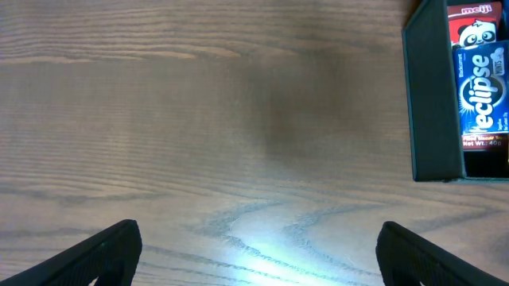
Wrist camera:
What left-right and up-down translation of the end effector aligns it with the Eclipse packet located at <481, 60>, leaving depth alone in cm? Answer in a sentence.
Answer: To point right at the Eclipse packet located at <481, 60>, I need to shift 19.0 cm to the right and 4.0 cm up.
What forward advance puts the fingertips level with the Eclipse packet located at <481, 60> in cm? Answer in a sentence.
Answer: Looking down the gripper's axis, the fingertips are behind the Eclipse packet located at <481, 60> by 15.4 cm.
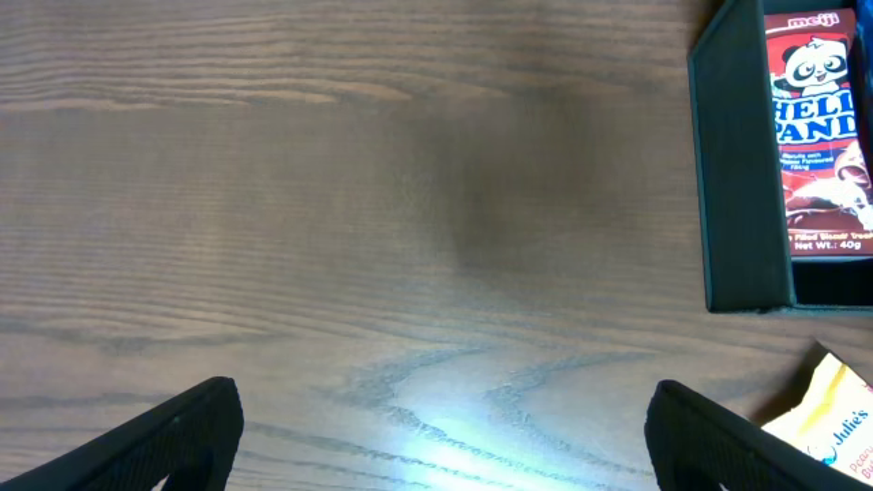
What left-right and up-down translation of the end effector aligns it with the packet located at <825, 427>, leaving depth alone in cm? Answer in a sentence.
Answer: To point right at the packet located at <825, 427>, I need to shift 21.8 cm to the right and 12.9 cm down.
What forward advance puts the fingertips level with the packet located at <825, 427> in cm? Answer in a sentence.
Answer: Looking down the gripper's axis, the fingertips are behind the packet located at <825, 427> by 10.7 cm.
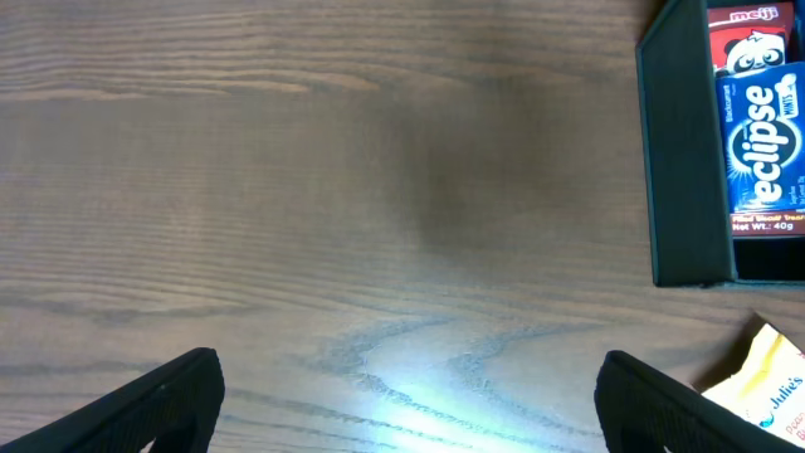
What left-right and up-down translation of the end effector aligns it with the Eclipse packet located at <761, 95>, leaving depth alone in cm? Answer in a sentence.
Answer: To point right at the Eclipse packet located at <761, 95>, I need to shift 19.0 cm to the right and 4.1 cm up.
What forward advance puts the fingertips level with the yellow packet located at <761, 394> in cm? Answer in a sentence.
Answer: Looking down the gripper's axis, the fingertips are behind the yellow packet located at <761, 394> by 10.7 cm.
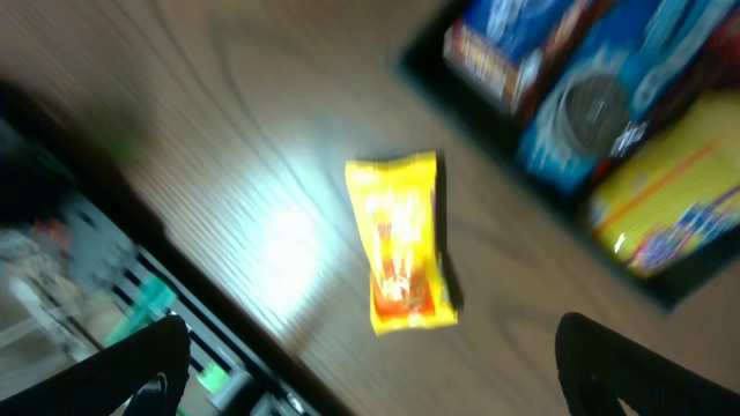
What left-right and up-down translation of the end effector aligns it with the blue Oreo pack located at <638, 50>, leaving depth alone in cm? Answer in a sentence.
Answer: To point right at the blue Oreo pack located at <638, 50>, I need to shift 13.3 cm to the right and 6.5 cm up.
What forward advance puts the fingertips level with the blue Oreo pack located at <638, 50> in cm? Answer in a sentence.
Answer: Looking down the gripper's axis, the fingertips are behind the blue Oreo pack located at <638, 50> by 12.7 cm.
